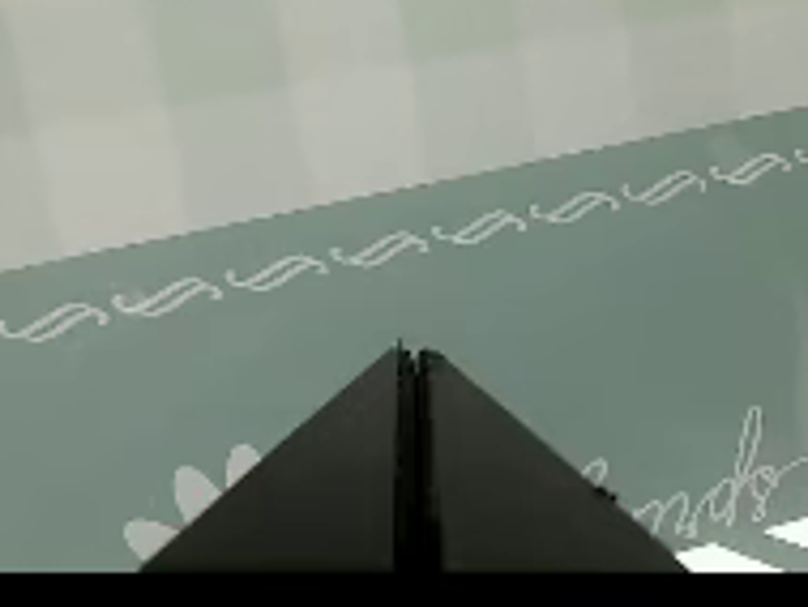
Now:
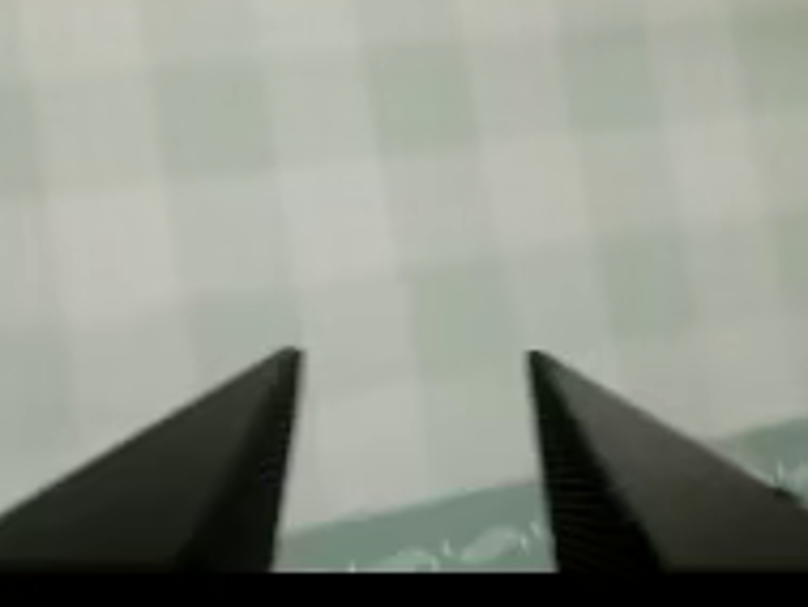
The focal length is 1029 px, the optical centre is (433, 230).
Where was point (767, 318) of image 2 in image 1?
[796, 1]
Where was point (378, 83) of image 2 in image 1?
out of view
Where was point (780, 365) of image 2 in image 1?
[806, 54]
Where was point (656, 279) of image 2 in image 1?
out of view
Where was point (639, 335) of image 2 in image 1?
[652, 21]
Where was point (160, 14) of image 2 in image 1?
out of view
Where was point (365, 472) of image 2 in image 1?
[351, 173]
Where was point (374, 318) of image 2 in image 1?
[355, 3]
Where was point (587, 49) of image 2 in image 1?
out of view
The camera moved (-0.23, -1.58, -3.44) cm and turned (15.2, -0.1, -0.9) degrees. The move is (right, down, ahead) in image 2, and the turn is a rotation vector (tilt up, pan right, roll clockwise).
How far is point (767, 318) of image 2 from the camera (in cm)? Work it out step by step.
Match in image 1: (796, 1)
Lens distortion: small
Corrected for the turn = (796, 1) rotated by (-15.2, 0.1, 0.9) degrees = (791, 283)
Disparity in y = 283 - 318 = -35 px
Pixels from centre = 283 - 230 = 53 px
Depth = (focal length * move down - pixels from centre * move ahead) / disparity = (1029 * (-1.58) - 53 * (-3.44)) / (-35) = (-1625.82 - (-182.32)) / (-35) = -1443.5 / (-35) = 41.2 cm
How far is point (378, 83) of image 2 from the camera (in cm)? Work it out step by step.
Match in image 1: out of view, so can't triangulate
Estimated depth ~ 37.6 cm
